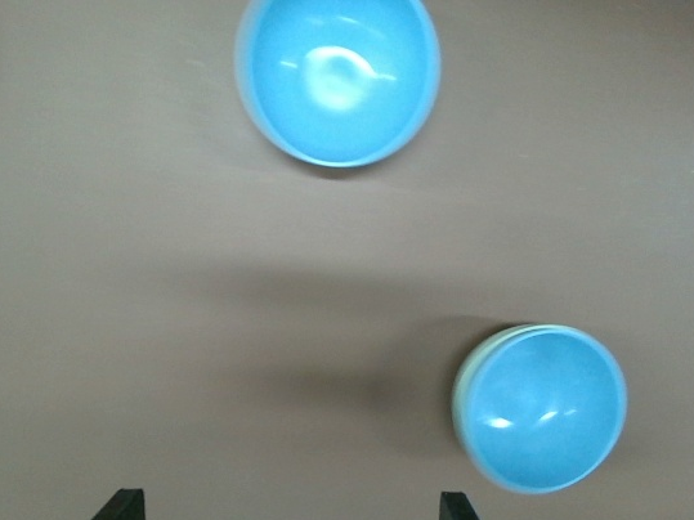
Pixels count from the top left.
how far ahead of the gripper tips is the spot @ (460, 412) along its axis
257 mm.
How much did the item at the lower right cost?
Can't tell from the photo
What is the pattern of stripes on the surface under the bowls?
The surface isn't striped; it's a plain greyish-brown.
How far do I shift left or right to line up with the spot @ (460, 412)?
124 mm to the right.
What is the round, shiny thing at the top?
A blue bowl
